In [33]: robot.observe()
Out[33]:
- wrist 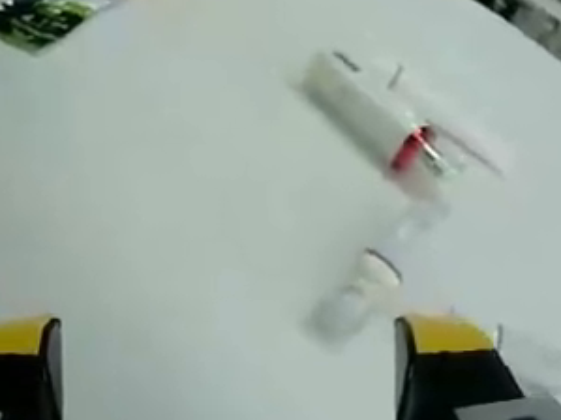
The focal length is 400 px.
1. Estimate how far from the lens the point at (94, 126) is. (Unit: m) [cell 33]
In camera coordinates, the point at (94, 126) has a depth of 0.261 metres.
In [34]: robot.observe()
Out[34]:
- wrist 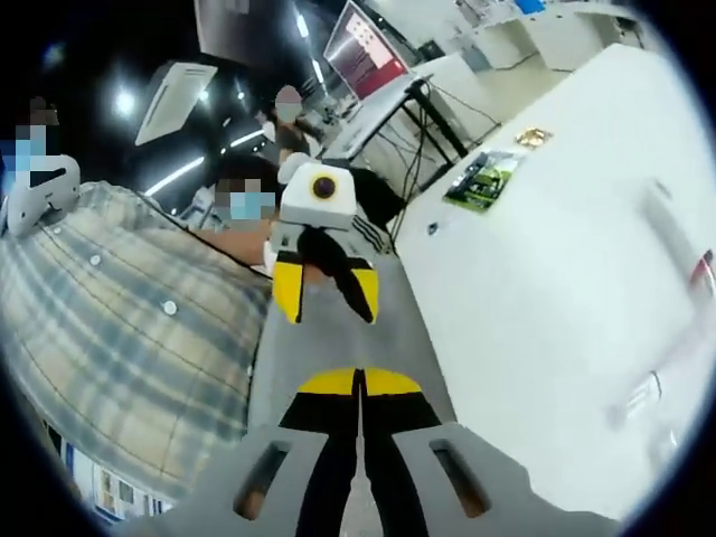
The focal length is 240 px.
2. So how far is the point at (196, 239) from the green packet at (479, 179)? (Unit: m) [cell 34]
The direct distance between the point at (196, 239) and the green packet at (479, 179) works out to 0.464 metres.
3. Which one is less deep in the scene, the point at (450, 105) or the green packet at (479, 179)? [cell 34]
Out of the point at (450, 105) and the green packet at (479, 179), closest to the camera is the green packet at (479, 179).
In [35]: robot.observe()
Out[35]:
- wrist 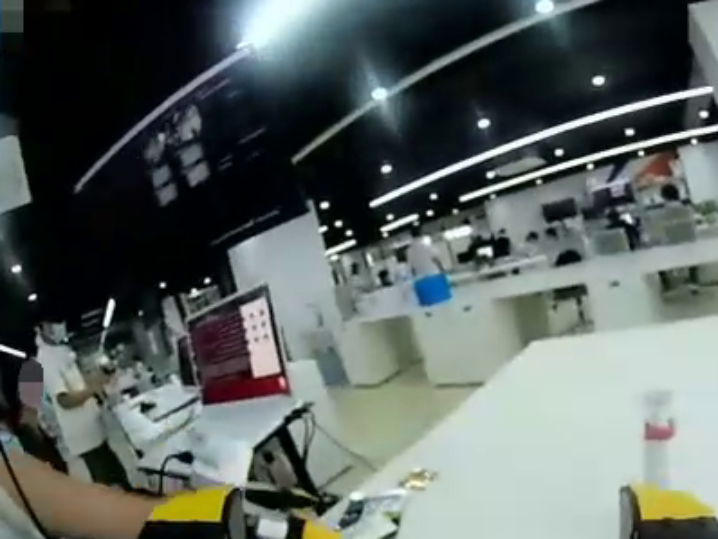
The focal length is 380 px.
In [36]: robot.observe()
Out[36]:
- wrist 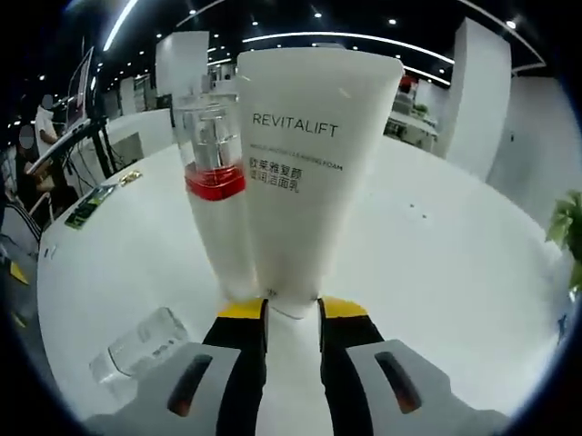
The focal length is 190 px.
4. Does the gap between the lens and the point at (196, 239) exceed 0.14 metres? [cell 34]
Yes
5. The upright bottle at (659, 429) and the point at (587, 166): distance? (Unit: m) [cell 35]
Measured point to point, the upright bottle at (659, 429) and the point at (587, 166) are 5.608 metres apart.
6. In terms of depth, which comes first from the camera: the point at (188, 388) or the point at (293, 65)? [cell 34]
Of the point at (188, 388) and the point at (293, 65), the one in front from the camera's view is the point at (188, 388).
